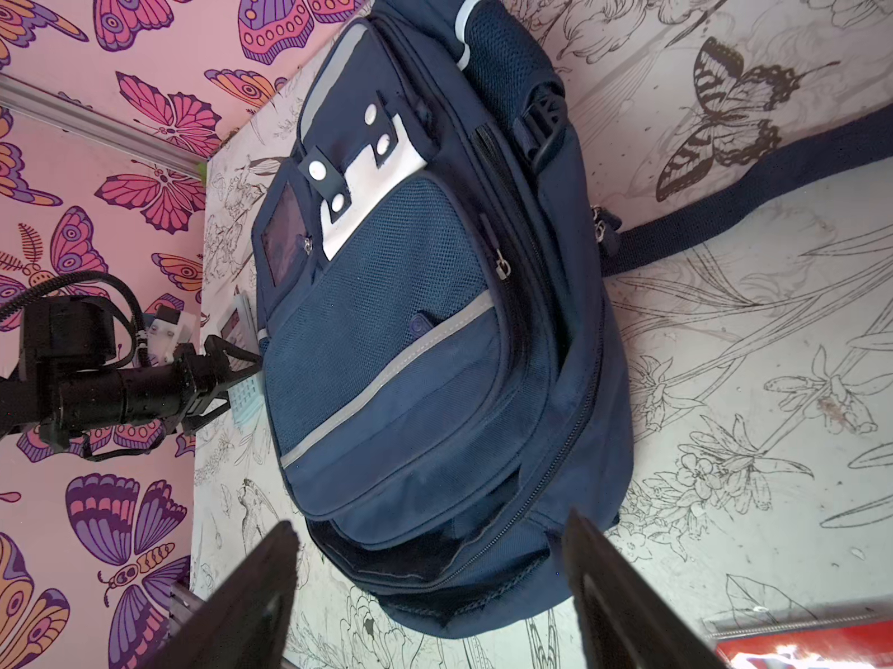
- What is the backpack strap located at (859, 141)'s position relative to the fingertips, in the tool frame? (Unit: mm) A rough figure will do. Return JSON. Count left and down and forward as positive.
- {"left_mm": -205, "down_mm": -82, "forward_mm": 139}
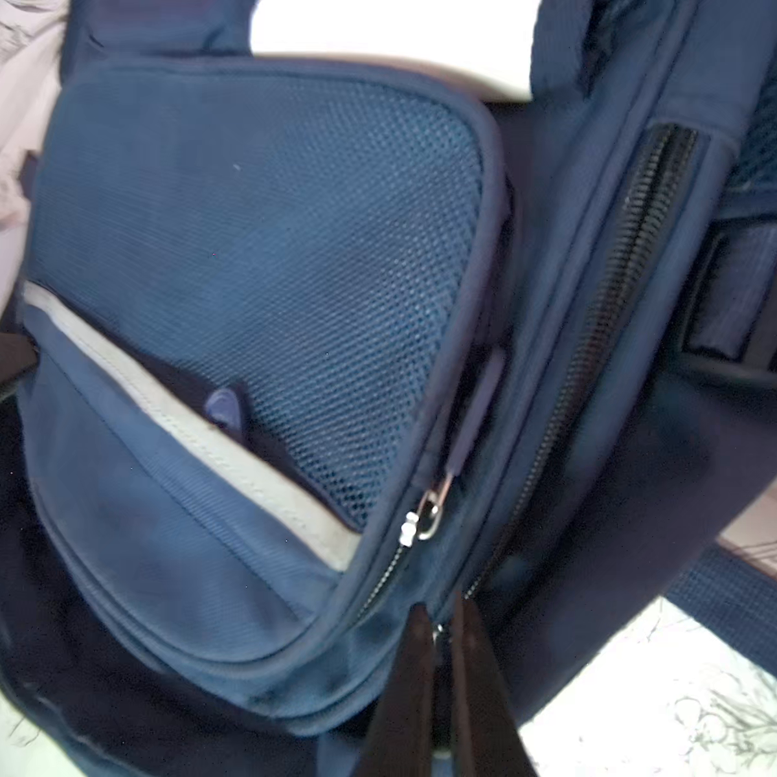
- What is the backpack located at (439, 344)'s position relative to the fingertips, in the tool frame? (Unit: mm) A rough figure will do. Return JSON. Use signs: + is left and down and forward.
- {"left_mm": 1, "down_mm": -51, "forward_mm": 29}
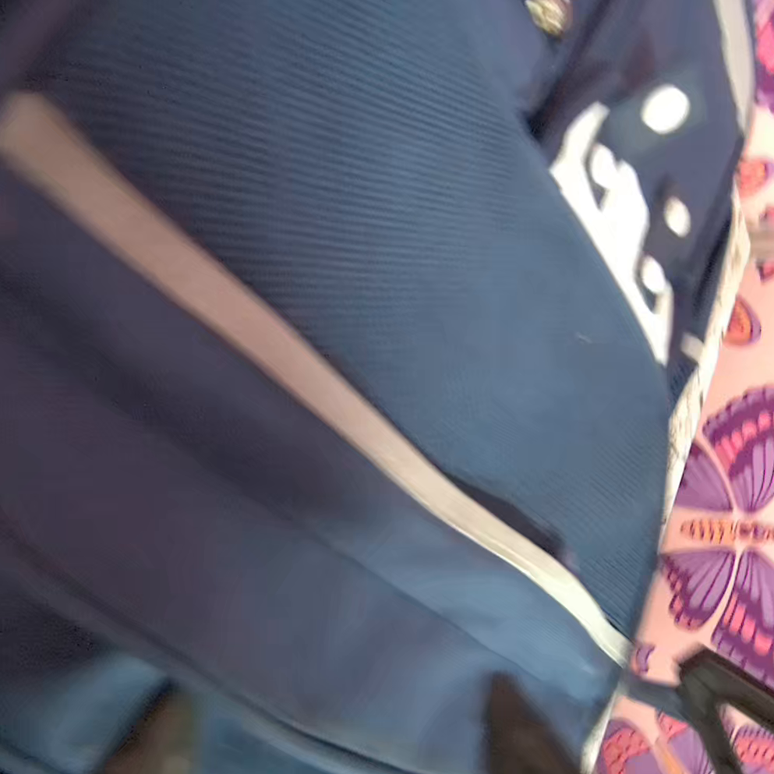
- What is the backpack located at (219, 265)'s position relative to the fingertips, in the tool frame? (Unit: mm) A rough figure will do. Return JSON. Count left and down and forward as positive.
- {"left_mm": 22, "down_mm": -66, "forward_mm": 32}
